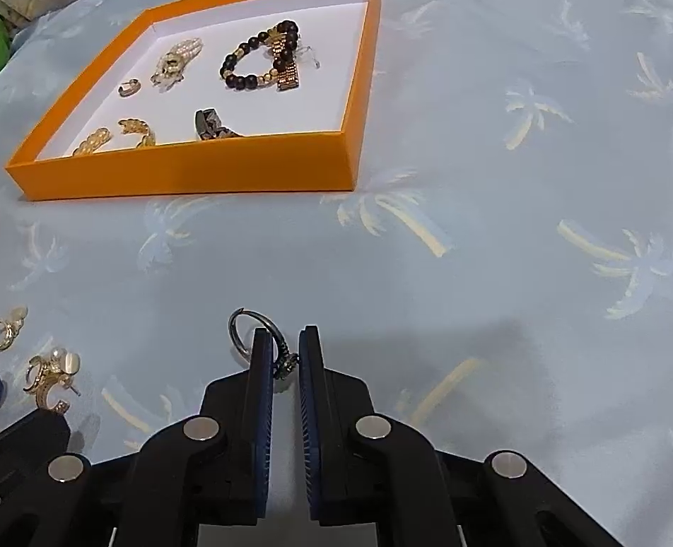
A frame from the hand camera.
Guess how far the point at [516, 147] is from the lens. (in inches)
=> about 7.1 inches
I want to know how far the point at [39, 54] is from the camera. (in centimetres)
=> about 36.4 centimetres
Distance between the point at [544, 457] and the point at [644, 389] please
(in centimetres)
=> about 4.0 centimetres
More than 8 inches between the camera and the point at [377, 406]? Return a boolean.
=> false
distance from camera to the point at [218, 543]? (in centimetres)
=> about 10.9 centimetres
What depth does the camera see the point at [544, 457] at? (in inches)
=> about 4.3 inches
